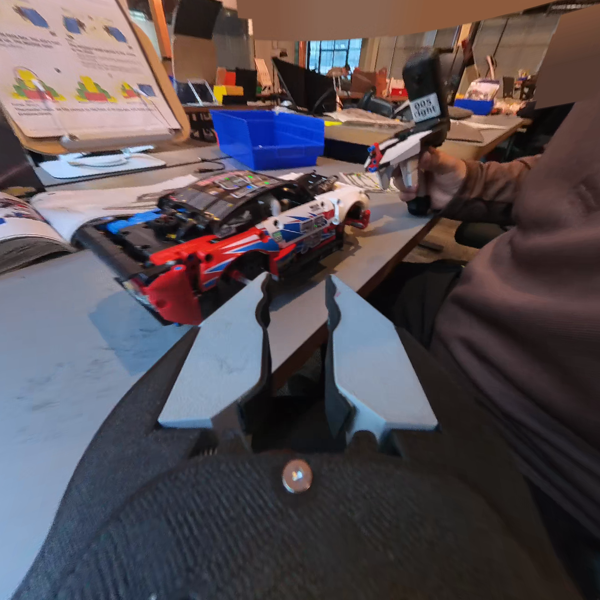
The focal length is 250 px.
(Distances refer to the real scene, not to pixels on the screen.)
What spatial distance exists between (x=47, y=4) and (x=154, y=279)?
26.26 inches

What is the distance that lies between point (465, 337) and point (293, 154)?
0.585 m

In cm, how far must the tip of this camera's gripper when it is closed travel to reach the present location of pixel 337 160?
77.7

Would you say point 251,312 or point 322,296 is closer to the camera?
point 251,312

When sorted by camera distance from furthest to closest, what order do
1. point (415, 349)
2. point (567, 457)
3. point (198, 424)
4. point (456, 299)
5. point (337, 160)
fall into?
1. point (337, 160)
2. point (456, 299)
3. point (567, 457)
4. point (415, 349)
5. point (198, 424)

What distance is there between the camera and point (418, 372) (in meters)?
0.076

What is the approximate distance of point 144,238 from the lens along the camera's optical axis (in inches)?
7.15

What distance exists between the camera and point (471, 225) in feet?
1.979

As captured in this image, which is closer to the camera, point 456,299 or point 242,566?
point 242,566

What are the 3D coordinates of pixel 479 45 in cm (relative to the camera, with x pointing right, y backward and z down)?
(349.3, -490.6, -496.1)

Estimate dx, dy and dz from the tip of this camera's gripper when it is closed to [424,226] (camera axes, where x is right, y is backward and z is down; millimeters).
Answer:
(197, -246, -101)

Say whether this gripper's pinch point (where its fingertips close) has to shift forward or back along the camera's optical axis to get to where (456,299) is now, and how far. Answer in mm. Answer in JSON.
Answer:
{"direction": "forward", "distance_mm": 125}

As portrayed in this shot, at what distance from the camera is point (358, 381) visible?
0.074m

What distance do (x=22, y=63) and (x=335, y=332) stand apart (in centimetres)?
68.0

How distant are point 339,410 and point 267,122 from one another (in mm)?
966

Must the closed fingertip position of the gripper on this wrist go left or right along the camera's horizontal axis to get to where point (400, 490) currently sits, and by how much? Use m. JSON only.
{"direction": "right", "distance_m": 0.019}

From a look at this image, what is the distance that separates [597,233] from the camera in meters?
0.155

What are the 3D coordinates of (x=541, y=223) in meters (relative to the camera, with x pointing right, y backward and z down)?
(0.189, -0.197, -0.060)

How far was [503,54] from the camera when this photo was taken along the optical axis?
4891mm

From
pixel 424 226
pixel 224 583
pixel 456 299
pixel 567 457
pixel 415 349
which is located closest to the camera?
pixel 224 583

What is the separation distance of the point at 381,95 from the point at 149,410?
4.762m

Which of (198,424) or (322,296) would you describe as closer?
(198,424)

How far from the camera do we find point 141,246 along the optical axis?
0.173 meters

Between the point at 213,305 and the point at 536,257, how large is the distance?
25.2 centimetres

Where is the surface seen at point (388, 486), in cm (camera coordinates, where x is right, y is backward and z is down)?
(1.7, -4.9, 3.6)

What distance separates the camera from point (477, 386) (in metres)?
0.249

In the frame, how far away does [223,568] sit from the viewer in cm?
3.9
